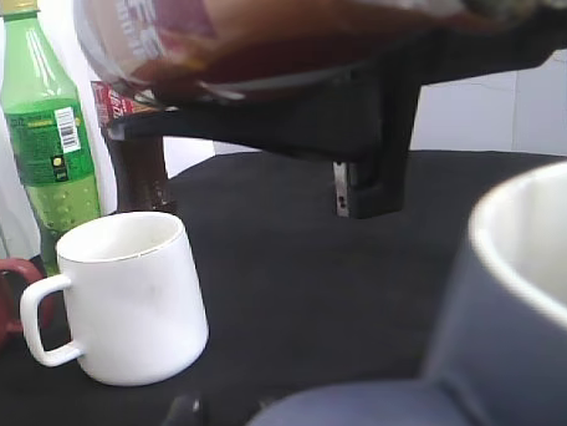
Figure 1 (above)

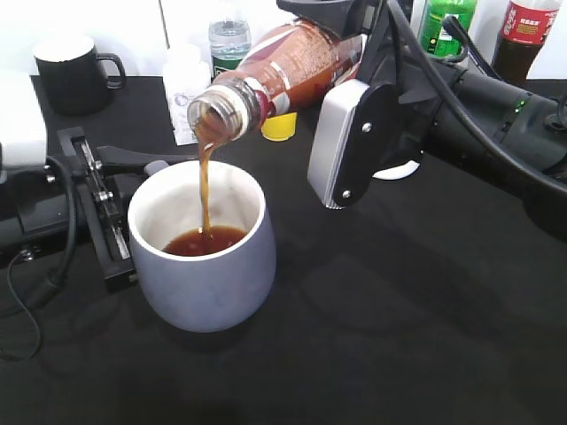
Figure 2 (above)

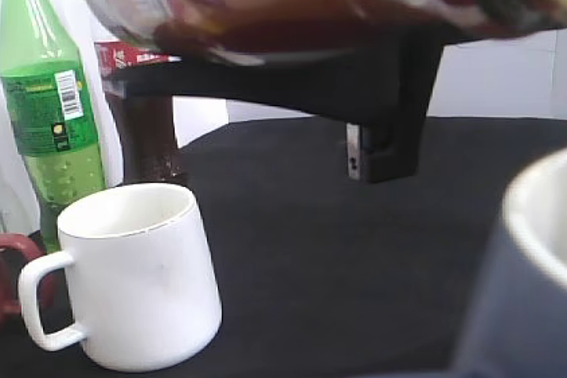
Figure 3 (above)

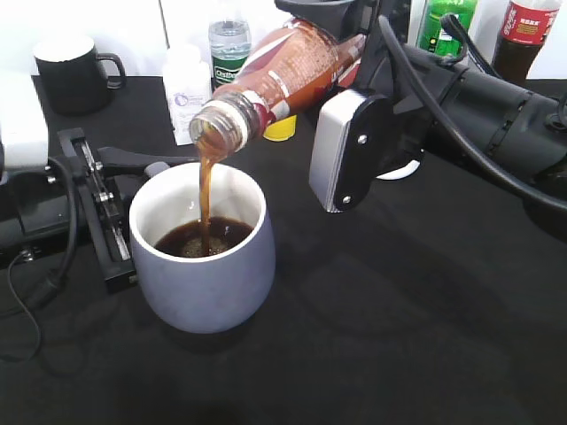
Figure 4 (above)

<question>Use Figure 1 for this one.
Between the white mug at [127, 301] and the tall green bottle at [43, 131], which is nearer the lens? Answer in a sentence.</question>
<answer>The white mug is the nearer one.</answer>
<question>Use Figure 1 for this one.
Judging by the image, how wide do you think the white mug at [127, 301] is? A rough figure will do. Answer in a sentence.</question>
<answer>It measures about 111 mm.</answer>
